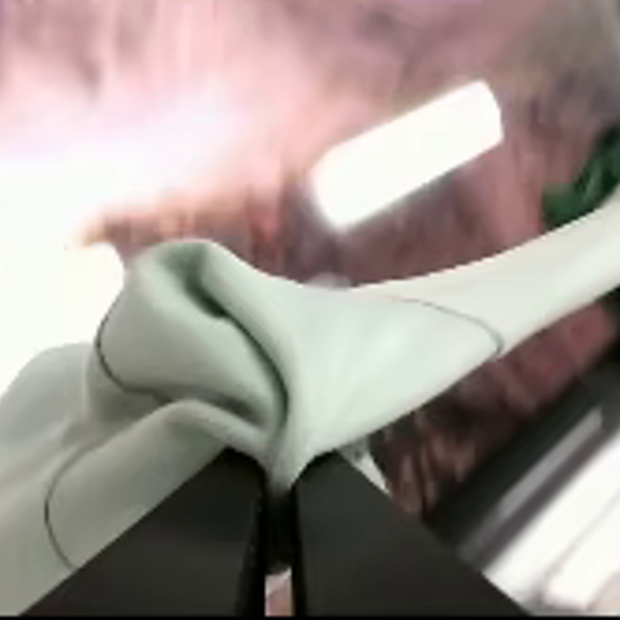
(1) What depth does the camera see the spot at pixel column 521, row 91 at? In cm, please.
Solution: Approx. 94.9 centimeters
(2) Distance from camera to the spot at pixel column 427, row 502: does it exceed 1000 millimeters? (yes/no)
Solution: No
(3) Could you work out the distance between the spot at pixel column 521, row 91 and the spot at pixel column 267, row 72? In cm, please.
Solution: Approx. 31.5 centimeters
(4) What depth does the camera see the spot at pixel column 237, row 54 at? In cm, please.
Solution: Approx. 74.7 centimeters
